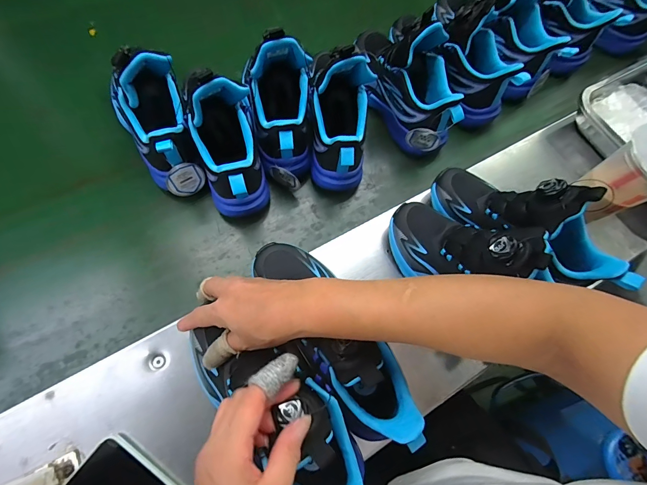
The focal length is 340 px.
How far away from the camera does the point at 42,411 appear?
1.155 feet

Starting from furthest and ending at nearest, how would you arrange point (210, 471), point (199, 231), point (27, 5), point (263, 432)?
point (27, 5), point (199, 231), point (263, 432), point (210, 471)

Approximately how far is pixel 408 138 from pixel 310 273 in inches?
10.51

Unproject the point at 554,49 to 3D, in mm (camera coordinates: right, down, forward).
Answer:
(366, -306, 534)

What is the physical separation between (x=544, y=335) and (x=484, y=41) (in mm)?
500

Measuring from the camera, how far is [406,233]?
1.383 feet

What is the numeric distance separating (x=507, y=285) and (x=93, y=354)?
1.444 ft

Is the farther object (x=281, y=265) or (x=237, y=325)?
(x=281, y=265)

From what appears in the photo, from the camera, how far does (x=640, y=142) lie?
0.400 meters

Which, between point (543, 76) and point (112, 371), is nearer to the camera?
point (112, 371)

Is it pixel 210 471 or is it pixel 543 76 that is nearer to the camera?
pixel 210 471

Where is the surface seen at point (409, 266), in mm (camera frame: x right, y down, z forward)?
(108, 30, 427)

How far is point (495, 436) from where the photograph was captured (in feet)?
1.455

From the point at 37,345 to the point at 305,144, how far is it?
41.3cm

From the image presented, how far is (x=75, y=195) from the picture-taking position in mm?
466

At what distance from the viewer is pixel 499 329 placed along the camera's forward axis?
23.2cm

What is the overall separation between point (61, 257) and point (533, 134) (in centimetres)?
74.7

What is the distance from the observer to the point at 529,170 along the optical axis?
542 mm

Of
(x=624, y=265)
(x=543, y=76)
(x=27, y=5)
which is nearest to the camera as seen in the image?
(x=624, y=265)

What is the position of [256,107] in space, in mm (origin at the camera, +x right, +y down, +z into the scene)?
(-88, -177, 443)

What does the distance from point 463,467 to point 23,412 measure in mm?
470

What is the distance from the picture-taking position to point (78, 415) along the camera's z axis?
354 mm

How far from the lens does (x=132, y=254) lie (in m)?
0.440
